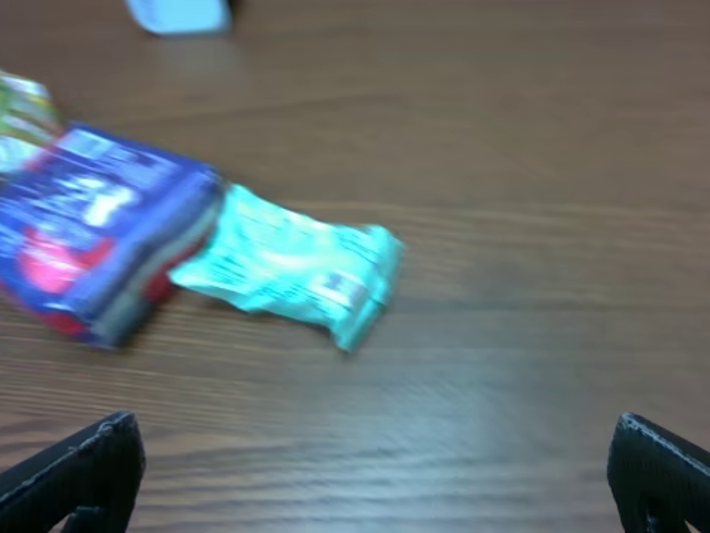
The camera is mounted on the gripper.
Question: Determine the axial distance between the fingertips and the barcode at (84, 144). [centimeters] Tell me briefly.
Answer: Roughly 24.9 cm ahead of the tips.

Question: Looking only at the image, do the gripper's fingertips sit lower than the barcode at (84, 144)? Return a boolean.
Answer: True.

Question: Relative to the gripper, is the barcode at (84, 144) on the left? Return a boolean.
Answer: true

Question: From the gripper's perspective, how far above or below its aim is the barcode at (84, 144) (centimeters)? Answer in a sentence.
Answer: That's 1.0 cm up, gripper frame.

